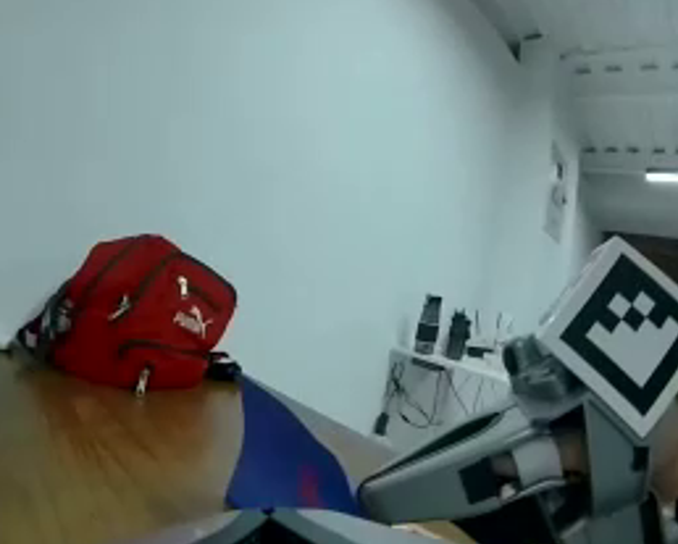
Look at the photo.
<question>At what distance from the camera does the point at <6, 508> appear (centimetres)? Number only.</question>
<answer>23.3</answer>
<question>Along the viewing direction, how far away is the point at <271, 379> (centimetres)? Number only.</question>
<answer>123.7</answer>
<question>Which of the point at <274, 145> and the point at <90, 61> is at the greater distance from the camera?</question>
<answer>point at <274, 145></answer>
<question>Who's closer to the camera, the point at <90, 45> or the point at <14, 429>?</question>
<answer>point at <14, 429></answer>
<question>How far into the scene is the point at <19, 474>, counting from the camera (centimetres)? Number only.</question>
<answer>28.6</answer>
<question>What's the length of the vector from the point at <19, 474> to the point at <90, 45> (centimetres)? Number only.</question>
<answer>89.2</answer>
